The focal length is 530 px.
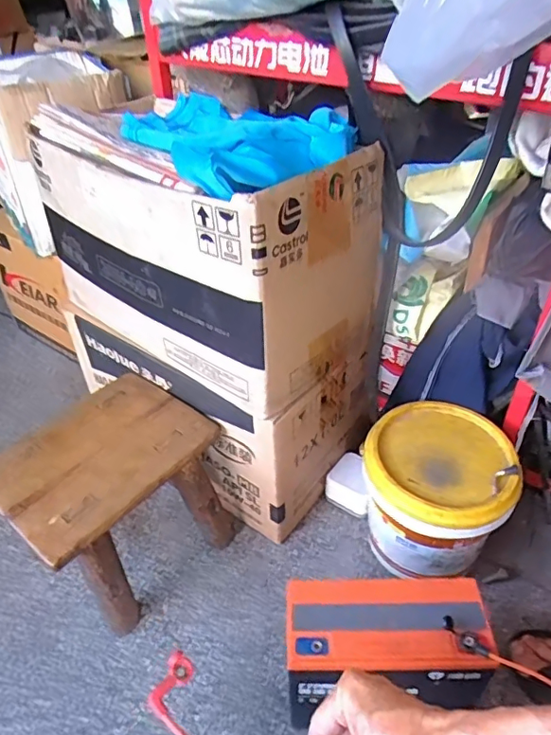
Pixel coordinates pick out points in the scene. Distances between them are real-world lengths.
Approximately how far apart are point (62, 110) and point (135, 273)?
215 millimetres

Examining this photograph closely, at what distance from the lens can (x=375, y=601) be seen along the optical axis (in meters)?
0.49

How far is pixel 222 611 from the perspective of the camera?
25.93 inches

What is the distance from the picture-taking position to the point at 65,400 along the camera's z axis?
99.2 centimetres

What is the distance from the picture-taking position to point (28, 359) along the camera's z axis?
1099 millimetres

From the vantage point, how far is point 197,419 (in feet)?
2.17

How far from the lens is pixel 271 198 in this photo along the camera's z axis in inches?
17.53

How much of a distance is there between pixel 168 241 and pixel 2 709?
1.776 ft

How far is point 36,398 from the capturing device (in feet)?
3.29

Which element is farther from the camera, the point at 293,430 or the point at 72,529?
the point at 293,430

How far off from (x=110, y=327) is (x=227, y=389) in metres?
0.23

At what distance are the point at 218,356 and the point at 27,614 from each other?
0.42 metres

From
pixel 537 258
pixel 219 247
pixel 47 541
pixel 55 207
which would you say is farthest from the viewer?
pixel 55 207

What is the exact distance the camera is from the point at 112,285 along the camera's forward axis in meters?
0.65

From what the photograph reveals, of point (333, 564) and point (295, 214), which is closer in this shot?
point (295, 214)

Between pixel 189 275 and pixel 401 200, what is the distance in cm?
25.7

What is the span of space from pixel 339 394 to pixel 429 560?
0.23 metres

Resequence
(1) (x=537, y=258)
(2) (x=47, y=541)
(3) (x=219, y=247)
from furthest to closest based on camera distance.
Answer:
(1) (x=537, y=258) → (2) (x=47, y=541) → (3) (x=219, y=247)

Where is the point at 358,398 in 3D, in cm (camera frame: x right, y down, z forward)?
(11.6, 4.3, 74.1)

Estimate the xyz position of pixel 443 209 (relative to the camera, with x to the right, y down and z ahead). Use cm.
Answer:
(18.7, -17.5, 58.9)

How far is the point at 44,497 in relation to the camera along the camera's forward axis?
56.3 cm

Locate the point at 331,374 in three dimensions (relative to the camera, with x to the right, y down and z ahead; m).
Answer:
(0.069, 0.009, 0.644)

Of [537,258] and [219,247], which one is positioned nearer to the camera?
[219,247]
